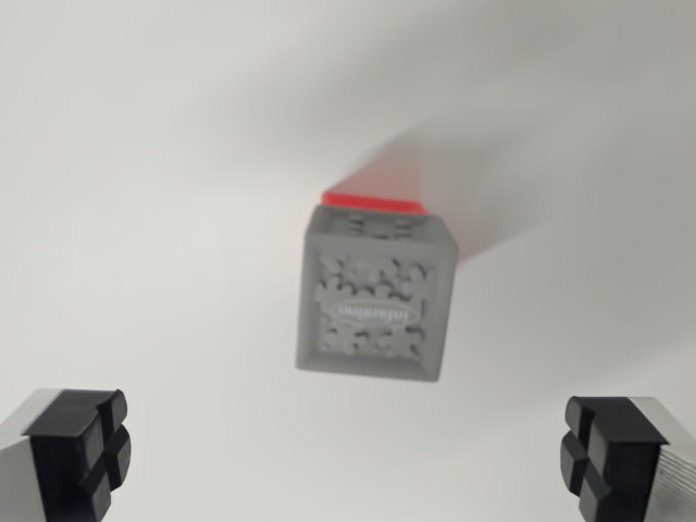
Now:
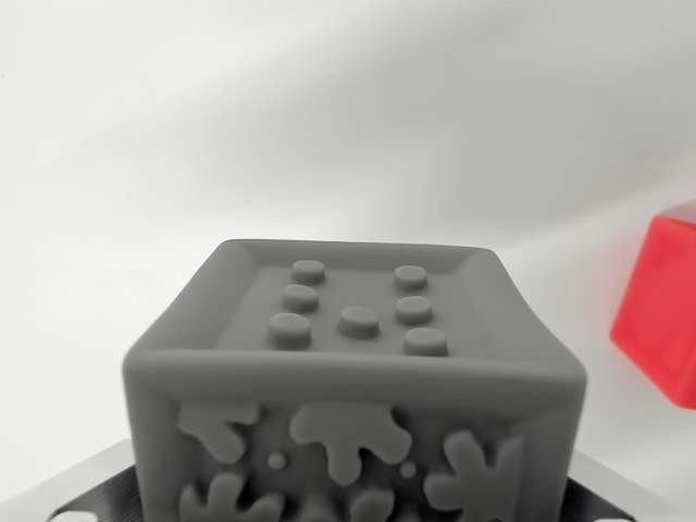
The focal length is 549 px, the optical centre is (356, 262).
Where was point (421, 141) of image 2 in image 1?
[138, 153]
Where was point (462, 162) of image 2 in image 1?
[171, 166]
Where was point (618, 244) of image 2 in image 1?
[300, 215]
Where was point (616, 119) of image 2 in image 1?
[273, 124]
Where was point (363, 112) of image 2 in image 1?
[91, 136]
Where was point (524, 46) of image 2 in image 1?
[194, 78]
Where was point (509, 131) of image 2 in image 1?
[199, 140]
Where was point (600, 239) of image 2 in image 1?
[286, 213]
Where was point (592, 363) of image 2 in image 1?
hidden
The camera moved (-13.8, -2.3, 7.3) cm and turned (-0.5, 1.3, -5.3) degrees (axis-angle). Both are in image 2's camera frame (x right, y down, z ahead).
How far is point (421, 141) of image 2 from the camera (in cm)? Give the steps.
Match in image 1: (138, 153)
Lens distortion: small
Without the rotation = (138, 153) rotated by (0.5, -1.3, 5.3) degrees = (134, 127)
Disparity in x = 134 − 421 = -287 px
Pixels from centre = 134 − 356 = -222 px
Depth = (focal length × move right − pixels from centre × move ahead) ÷ disparity = (549 × (-13.8) − (-222) × 7.3) ÷ (-287) = (-7576.2 − (-1620.6)) ÷ (-287) = -5955.6 ÷ (-287) = 20.8 cm
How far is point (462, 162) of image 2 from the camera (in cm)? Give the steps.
Match in image 1: (171, 166)
Lens distortion: small
Without the rotation = (171, 166) rotated by (0.5, -1.3, 5.3) degrees = (167, 143)
Disparity in x = 167 − 462 = -295 px
Pixels from centre = 167 − 356 = -189 px
Depth = (focal length × move right − pixels from centre × move ahead) ÷ disparity = (549 × (-13.8) − (-189) × 7.3) ÷ (-295) = (-7576.2 − (-1379.7)) ÷ (-295) = -6196.5 ÷ (-295) = 21.0 cm
